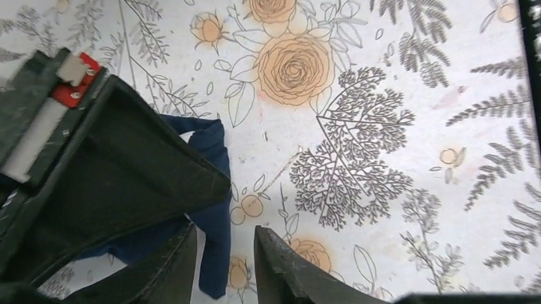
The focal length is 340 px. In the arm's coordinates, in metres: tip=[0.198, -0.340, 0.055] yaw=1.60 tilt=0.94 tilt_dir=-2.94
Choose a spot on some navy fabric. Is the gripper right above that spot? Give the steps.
Navy fabric: at (129, 248)
Going straight down, the gripper lands at: (241, 229)
Error right in the picture ≈ -0.063 m
Error up in the picture ≈ -0.011 m
Picture right, in the arm's axes = (cos(yaw), sin(yaw)) = (cos(1.60), sin(1.60)) = (-0.029, 1.000)
Picture up, in the arm's axes = (-sin(yaw), cos(yaw)) = (-1.000, -0.029)
Move = error right * picture right + error up * picture up = -0.063 * (-0.029, 1.000) + (-0.011) * (-1.000, -0.029) = (0.013, -0.063) m
Target = tip + move = (0.198, -0.340) + (0.013, -0.063) = (0.211, -0.403) m
Distance to move = sqrt(0.013^2 + (-0.063)^2) = 0.064 m
Lined up (within 0.02 m)? 0.064 >= 0.02, so no
